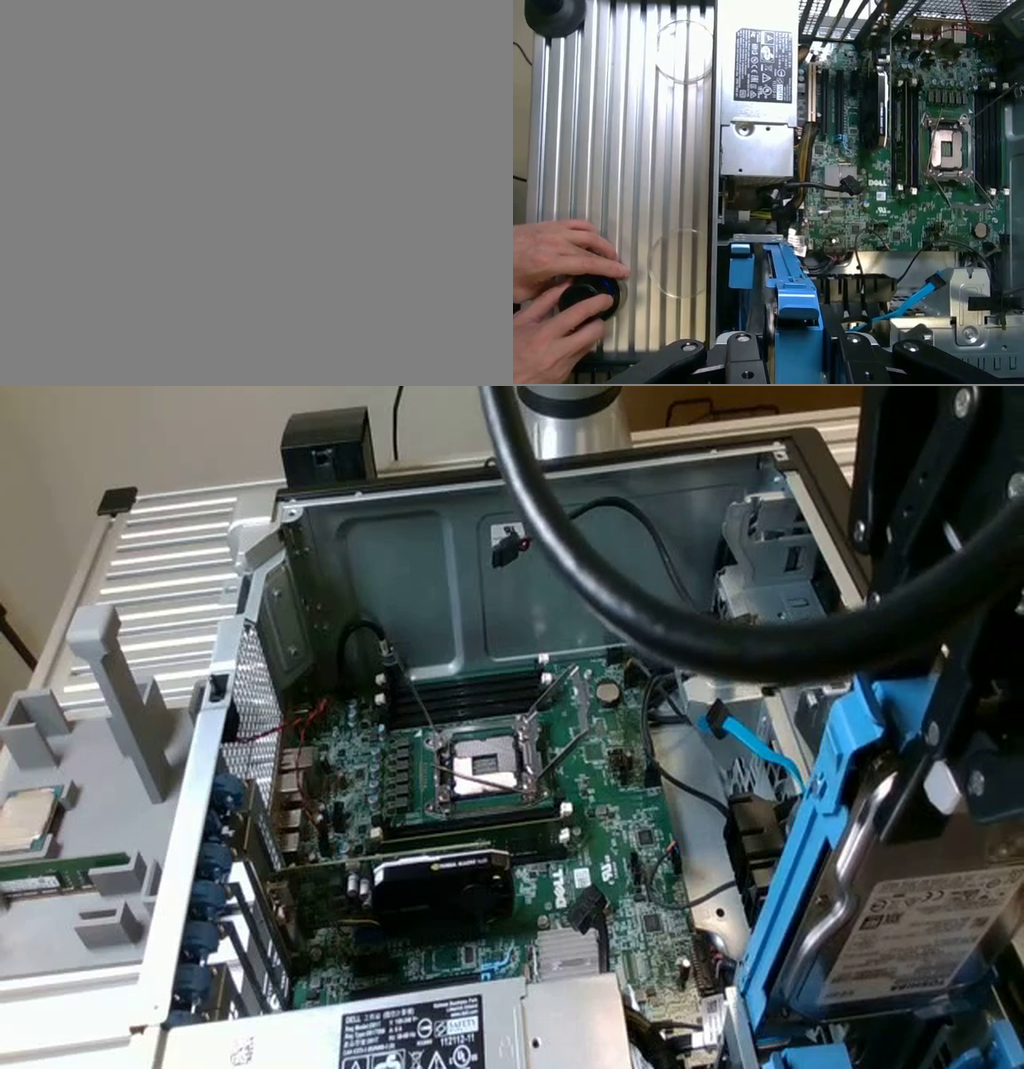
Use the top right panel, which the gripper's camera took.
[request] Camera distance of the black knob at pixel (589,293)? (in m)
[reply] ~0.367 m
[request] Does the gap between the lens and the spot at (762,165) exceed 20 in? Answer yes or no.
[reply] no
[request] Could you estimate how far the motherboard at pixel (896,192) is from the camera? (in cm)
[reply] ~43.3 cm
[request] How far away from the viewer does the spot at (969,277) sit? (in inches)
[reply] ~13.9 in
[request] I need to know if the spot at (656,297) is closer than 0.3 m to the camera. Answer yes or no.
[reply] no
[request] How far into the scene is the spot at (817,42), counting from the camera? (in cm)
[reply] ~43.3 cm
